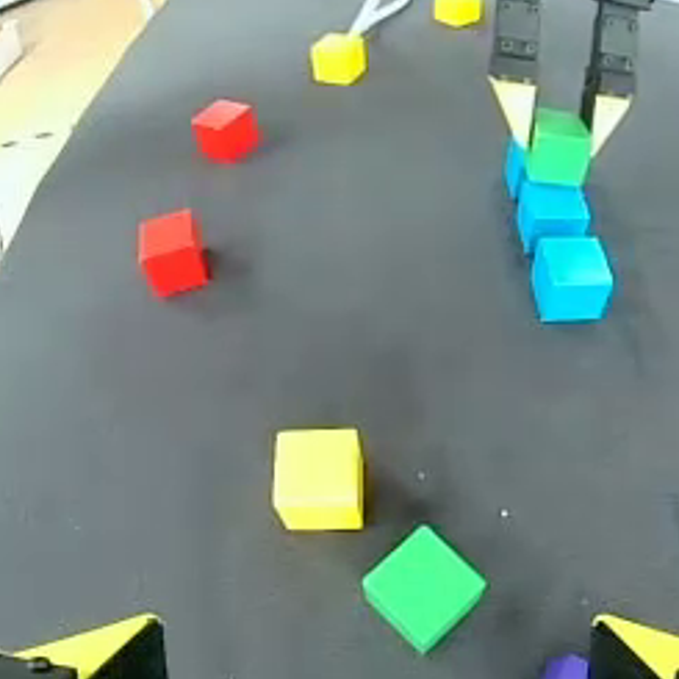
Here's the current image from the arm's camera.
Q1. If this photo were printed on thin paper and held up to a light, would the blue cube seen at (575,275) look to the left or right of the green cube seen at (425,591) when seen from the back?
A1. left

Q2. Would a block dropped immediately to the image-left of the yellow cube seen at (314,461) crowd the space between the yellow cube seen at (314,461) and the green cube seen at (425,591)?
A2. no

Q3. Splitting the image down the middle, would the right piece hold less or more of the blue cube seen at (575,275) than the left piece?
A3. more

